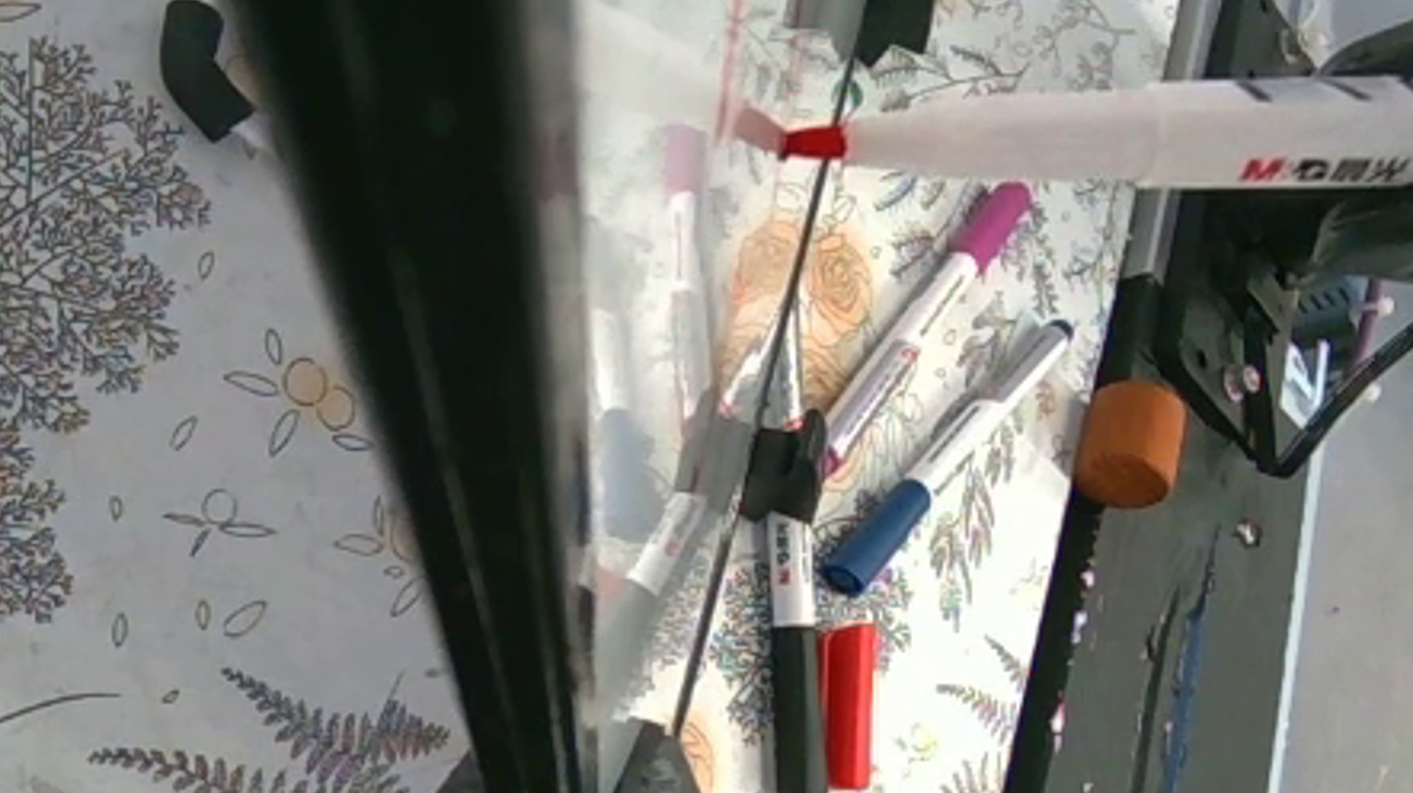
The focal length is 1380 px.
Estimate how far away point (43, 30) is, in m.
0.243
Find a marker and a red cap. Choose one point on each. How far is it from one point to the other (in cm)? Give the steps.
Marker: pixel (1210, 126), depth: about 13.0 cm
Red cap: pixel (848, 705), depth: about 33.9 cm
Offset across the image: about 7.5 cm
Depth offset = 33.9 - 13.0 = 20.9 cm
Straight-line distance = sqrt(offset across the image^2 + depth offset^2) = sqrt(7.5^2 + 20.9^2) = 22.2 cm
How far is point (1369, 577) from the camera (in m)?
0.554
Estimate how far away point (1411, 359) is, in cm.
61.6
